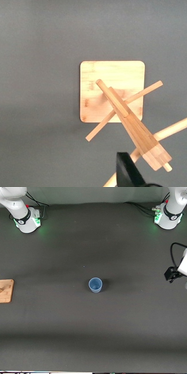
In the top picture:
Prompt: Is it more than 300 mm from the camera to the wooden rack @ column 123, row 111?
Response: Yes.

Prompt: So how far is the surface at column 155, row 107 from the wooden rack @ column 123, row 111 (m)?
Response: 0.275 m.

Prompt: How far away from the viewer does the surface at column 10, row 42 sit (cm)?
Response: 55.0 cm.

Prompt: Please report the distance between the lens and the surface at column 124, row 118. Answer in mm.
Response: 375 mm.

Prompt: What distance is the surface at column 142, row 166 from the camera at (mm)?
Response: 658 mm.

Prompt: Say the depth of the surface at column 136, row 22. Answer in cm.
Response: 57.3 cm.

